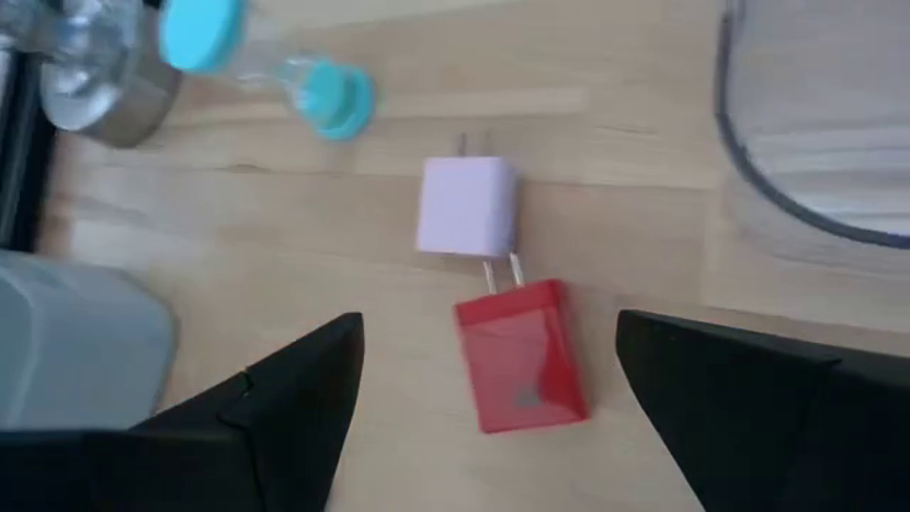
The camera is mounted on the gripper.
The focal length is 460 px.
Question: If a horizontal line swept down the image from its top edge, which would it touch first, the pale pink block at pixel column 469, row 206 or the red block at pixel column 525, row 354?
Answer: the pale pink block

Question: Turn the image a quarter turn anticlockwise: which of the red block at pixel column 525, row 354 or the pale pink block at pixel column 469, row 206 is then nearer the right-hand edge?
Answer: the red block

